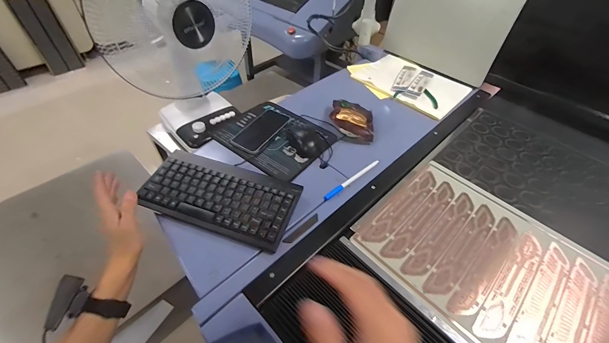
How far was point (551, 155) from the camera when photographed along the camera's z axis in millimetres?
683

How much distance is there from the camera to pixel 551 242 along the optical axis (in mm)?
520

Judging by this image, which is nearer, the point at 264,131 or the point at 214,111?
the point at 264,131

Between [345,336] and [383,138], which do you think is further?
[383,138]

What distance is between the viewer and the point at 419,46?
95.9cm

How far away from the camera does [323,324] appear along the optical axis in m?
0.230

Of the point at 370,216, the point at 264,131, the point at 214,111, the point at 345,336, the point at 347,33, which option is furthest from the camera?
the point at 347,33

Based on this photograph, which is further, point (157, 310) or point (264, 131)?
point (157, 310)

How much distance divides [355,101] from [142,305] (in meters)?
0.766

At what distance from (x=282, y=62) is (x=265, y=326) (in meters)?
2.277

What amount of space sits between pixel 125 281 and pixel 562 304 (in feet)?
2.269

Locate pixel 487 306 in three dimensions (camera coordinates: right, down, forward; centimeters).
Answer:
(28.8, 21.2, 43.9)

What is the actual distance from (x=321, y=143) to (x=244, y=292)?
35.7 cm

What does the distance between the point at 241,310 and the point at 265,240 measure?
0.366 ft

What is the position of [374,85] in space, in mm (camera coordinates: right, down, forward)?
(215, -262, 854)

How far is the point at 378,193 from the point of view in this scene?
58.5 cm

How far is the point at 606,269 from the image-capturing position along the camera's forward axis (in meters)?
0.487

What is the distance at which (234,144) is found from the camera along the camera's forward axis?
65.5 centimetres

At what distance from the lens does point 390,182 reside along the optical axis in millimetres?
605

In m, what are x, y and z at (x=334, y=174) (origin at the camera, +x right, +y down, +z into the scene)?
(0.066, 0.006, 0.612)

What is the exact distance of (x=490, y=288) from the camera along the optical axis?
45.7cm

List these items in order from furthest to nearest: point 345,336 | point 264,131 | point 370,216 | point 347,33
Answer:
point 347,33, point 264,131, point 370,216, point 345,336

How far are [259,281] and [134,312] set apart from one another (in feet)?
1.380
